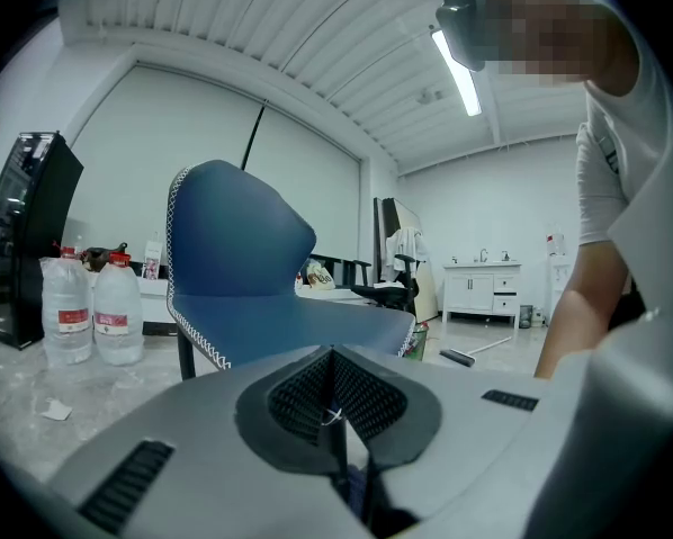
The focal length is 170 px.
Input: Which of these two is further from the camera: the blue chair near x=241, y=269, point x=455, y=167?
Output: point x=455, y=167
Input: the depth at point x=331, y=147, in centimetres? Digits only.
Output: 225.5
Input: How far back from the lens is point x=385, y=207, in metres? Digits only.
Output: 2.495
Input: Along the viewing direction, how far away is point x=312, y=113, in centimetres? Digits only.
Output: 174.2
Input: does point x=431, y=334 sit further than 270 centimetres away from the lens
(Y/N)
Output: N
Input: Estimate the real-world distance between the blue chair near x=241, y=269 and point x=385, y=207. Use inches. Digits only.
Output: 98.1
